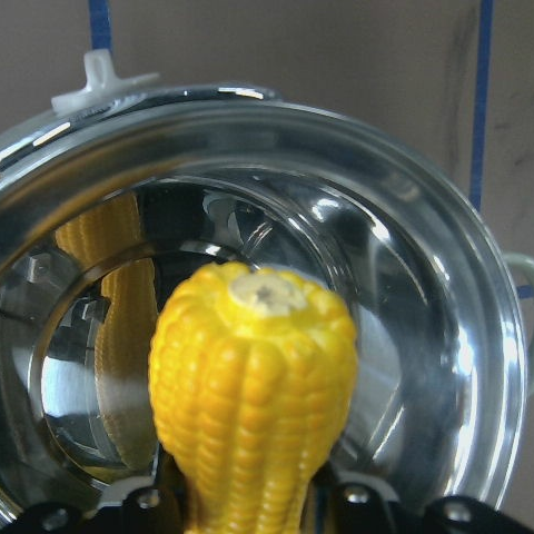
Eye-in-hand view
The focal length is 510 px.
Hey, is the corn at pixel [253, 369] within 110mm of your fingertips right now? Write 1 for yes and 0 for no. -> 1
